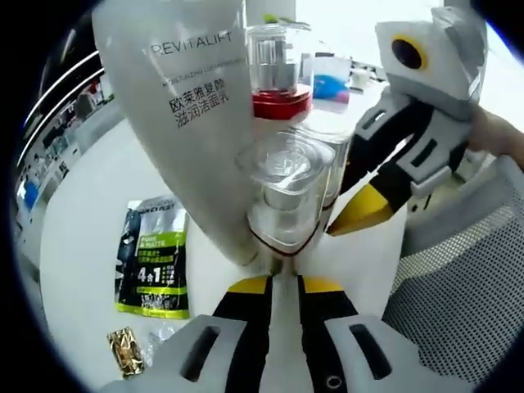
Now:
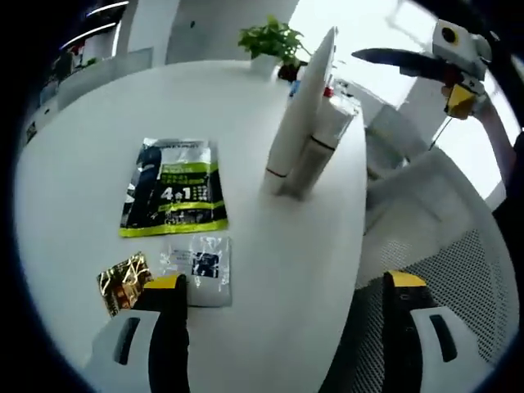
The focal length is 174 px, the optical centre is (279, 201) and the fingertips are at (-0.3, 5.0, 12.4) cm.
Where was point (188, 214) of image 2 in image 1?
[158, 299]
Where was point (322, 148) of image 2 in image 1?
[271, 250]
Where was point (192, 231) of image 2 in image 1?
[162, 317]
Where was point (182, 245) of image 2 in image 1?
[155, 329]
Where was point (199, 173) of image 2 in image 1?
[170, 248]
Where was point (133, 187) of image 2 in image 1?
[120, 263]
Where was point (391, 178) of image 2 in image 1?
[449, 204]
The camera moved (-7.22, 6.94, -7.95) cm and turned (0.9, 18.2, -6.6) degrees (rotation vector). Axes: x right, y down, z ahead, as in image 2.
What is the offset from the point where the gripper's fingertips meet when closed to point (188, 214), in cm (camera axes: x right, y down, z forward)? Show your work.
In image 1: (158, 299)
Lens distortion: too large to triangulate
Depth by eye: about 15.3 cm
Right of the camera: about -8.8 cm
Down from the camera: about 1.3 cm
From the fingertips = (right, down, depth) - fingertips = (-8.8, 1.3, 15.3) - (-0.3, 5.0, 12.4) = (-8.5, -3.7, 2.9) cm
Would the fingertips close on that exact spot? no
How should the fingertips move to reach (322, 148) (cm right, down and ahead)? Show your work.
In image 1: (271, 250)
Lens distortion: small
With the camera's turn undone = (271, 250) rotated by (-0.9, -18.2, 6.6) degrees = (206, 252)
Shift in x = 206 - 322 = -116 px
Pixels from centre = 206 - 279 = -73 px
Depth = (focal length * move right - pixels from centre * move ahead) / shift = (174 * (-7.22) - (-73) * (-7.95)) / (-116) = (-1256.28 - 580.35) / (-116) = -1836.63 / (-116) = 15.8 cm
Right of the camera: about 4.1 cm
Down from the camera: about -5.1 cm
From the fingertips = (right, down, depth) - fingertips = (4.1, -5.1, 15.8) - (-0.3, 5.0, 12.4) = (4.4, -10.1, 3.4) cm
Would the fingertips close on that exact spot? no
